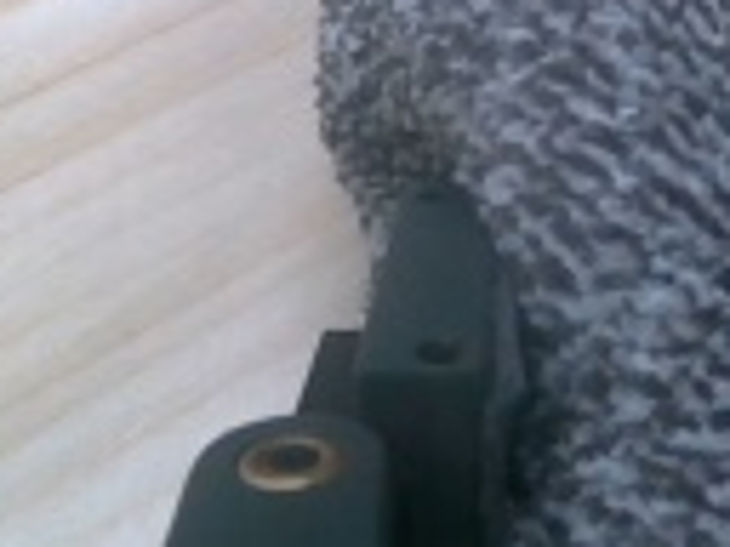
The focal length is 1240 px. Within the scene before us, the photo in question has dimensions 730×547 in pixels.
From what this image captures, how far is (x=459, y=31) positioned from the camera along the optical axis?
0.092m

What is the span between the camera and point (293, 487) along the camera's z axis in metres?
0.069

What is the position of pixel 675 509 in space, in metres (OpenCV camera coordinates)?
(0.019, 0.014, 0.073)

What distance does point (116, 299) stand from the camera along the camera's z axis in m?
0.145

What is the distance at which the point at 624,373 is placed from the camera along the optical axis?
0.078m

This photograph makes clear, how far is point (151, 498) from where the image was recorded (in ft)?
0.444

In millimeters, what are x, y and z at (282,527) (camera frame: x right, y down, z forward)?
(-4, 13, 66)

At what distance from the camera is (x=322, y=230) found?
5.83 inches

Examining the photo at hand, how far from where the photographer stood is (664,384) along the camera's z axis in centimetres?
7.7

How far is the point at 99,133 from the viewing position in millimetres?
155

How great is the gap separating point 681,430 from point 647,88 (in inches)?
0.96

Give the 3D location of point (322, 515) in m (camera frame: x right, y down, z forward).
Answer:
(-0.002, 0.013, 0.066)

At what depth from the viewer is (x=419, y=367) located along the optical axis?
0.237 feet
